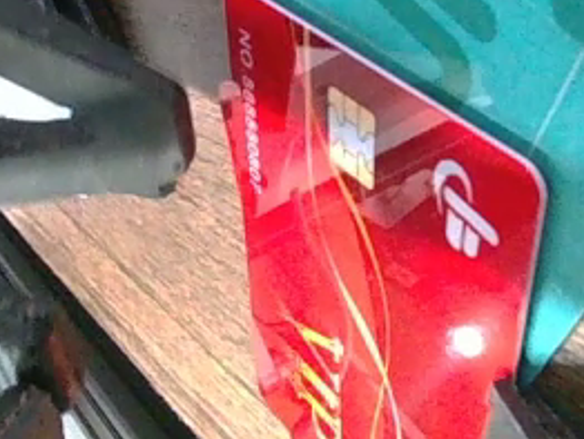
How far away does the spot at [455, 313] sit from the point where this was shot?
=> 9.9 centimetres
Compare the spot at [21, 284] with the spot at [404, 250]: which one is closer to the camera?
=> the spot at [404, 250]
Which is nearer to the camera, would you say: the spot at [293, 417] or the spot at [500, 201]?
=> the spot at [500, 201]
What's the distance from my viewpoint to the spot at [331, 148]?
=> 10.6 centimetres
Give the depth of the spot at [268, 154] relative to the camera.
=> 12.2 centimetres
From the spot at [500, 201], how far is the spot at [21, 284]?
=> 30.4 centimetres
